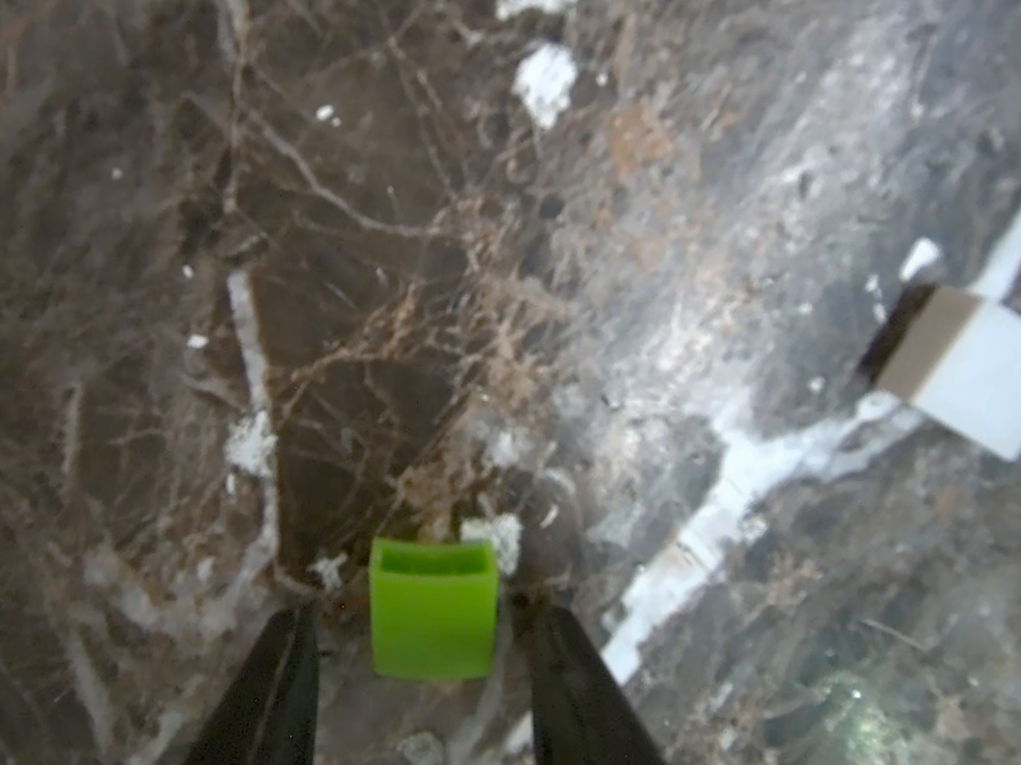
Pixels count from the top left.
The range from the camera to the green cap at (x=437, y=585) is 0.087 meters.
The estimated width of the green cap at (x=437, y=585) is 0.018 meters.
